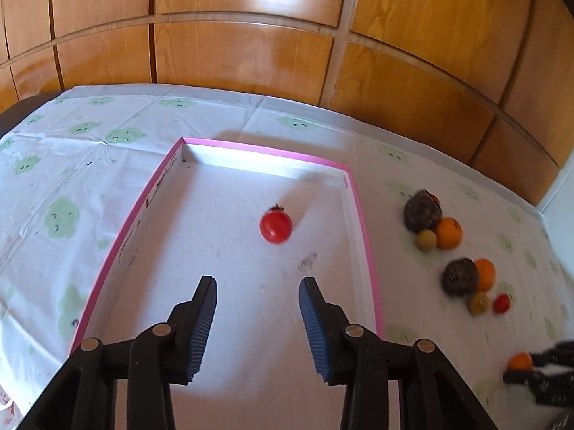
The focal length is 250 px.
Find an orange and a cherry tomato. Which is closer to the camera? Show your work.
Orange: at (447, 229), depth ≈ 22.4 cm
Cherry tomato: at (275, 222), depth ≈ 19.4 cm
Depths: 19.4 < 22.4
Answer: cherry tomato
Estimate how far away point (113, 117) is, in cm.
34.6
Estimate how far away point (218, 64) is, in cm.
43.1
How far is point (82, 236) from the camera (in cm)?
19.3
